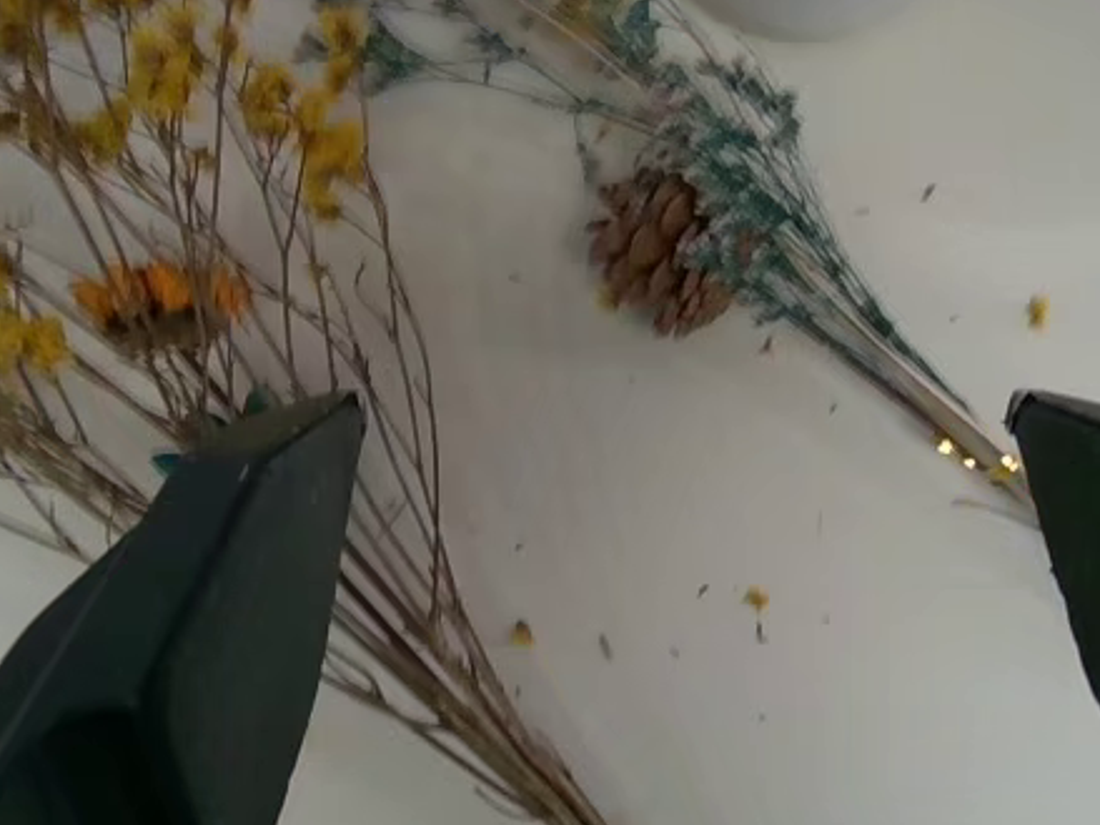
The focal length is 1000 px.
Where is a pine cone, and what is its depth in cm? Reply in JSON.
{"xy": [652, 219], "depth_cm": 23.7}
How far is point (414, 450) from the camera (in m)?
0.241
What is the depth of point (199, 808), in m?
0.064
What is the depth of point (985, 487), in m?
0.239
